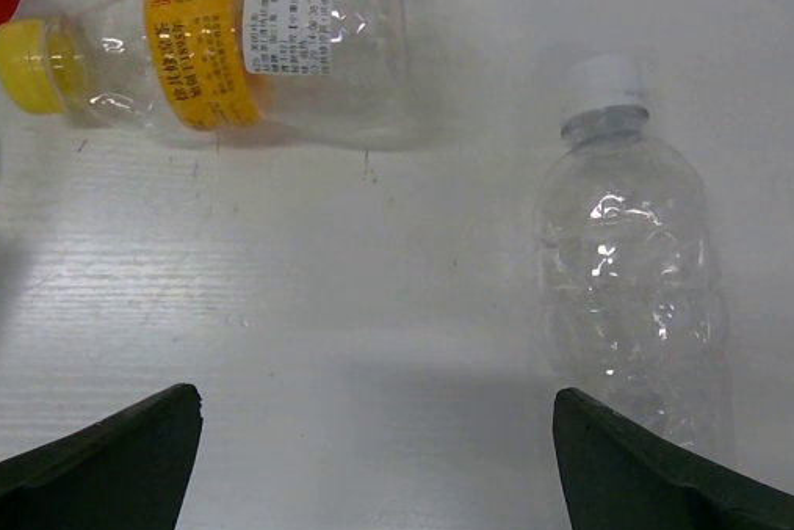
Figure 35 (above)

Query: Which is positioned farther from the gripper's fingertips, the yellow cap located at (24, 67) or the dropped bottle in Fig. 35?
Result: the yellow cap
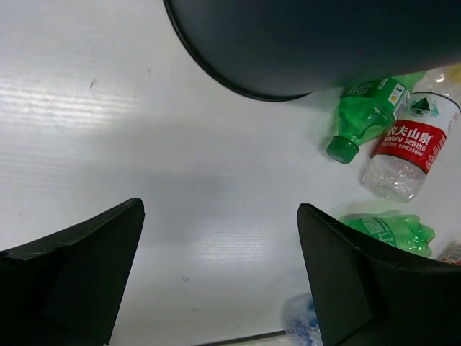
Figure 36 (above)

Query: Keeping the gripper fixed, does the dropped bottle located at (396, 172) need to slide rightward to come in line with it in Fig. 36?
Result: nope
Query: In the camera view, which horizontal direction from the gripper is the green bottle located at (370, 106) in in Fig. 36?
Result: right
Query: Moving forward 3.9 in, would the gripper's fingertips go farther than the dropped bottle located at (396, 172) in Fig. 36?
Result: nope
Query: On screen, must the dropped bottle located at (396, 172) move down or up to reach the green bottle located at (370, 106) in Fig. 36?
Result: up
